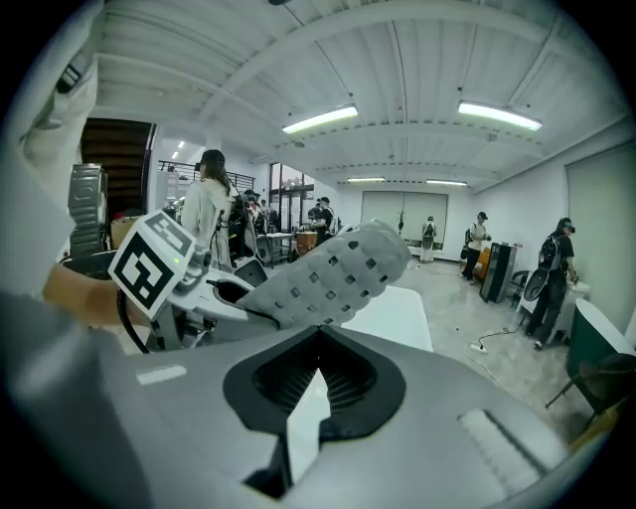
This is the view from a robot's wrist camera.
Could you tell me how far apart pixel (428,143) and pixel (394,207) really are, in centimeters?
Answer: About 304.5 centimeters apart.
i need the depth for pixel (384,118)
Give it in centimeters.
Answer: Somewhere near 181.8 centimeters.
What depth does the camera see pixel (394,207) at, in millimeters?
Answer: Looks like 5161 millimeters.
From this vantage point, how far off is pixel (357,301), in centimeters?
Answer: 16.7 centimeters from the camera.
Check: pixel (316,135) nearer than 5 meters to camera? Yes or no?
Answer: yes
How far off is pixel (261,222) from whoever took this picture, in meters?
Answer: Looks like 2.226 meters.
